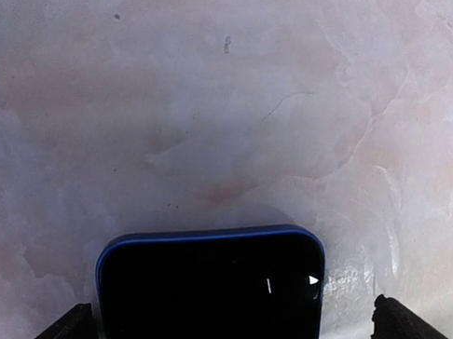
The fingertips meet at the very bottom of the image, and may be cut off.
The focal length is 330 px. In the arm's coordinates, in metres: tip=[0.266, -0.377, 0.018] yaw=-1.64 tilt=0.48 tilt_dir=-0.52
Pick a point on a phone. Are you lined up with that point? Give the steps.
Phone: at (218, 306)
Going straight down, the gripper lands at: (234, 321)
Offset right in the picture ≈ -0.004 m
Offset up in the picture ≈ 0.006 m
Picture right, in the arm's axes = (cos(yaw), sin(yaw)) = (cos(-1.64), sin(-1.64)) = (-0.069, -0.998)
Picture up, in the arm's axes = (-sin(yaw), cos(yaw)) = (0.998, -0.069)
Move = offset right · picture right + offset up · picture up = -0.004 · (-0.069, -0.998) + 0.006 · (0.998, -0.069) = (0.006, 0.004) m
Target = tip + move = (0.266, -0.377) + (0.006, 0.004) = (0.272, -0.373) m
Distance to move = √(0.006² + 0.004²) = 0.007 m
Lined up (within 0.02 m)? 0.007 < 0.02, so yes
